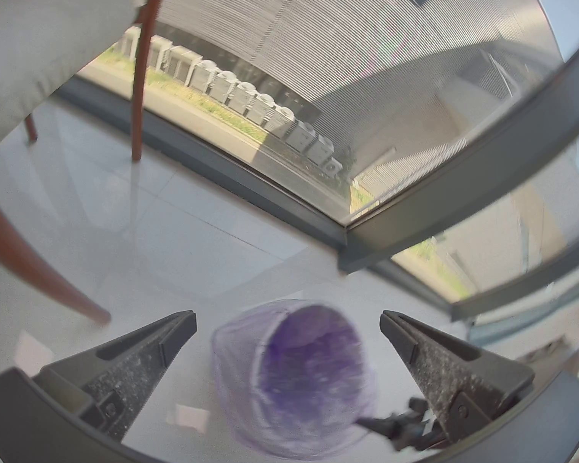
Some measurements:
What's the camera depth reading for pixel column 202, row 385? Measure in centimetres. 33.1 centimetres
For this image, determine the depth of pixel column 461, row 194. Measure in centimetres. 41.0 centimetres
how far is pixel column 461, row 194 from pixel column 202, row 385 in real life
Measure in centimetres. 75.3 centimetres
